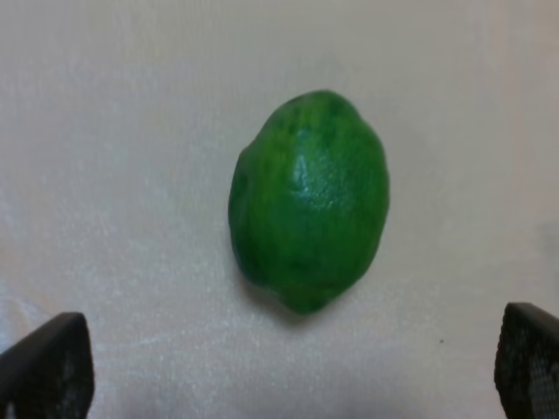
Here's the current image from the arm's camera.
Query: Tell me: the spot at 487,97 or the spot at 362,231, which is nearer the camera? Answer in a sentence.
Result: The closer one is the spot at 362,231.
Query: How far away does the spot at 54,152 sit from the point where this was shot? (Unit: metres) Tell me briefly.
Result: Somewhere near 0.242 meters.
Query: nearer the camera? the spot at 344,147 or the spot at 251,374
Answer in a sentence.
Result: The spot at 344,147 is closer to the camera.
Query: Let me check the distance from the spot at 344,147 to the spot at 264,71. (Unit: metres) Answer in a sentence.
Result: It's about 0.072 meters.
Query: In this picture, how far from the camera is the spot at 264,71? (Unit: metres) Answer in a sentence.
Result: I'd say 0.240 meters.
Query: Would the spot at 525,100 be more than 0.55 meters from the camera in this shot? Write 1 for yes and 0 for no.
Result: 0
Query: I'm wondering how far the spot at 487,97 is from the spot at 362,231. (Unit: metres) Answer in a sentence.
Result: My estimate is 0.100 meters.
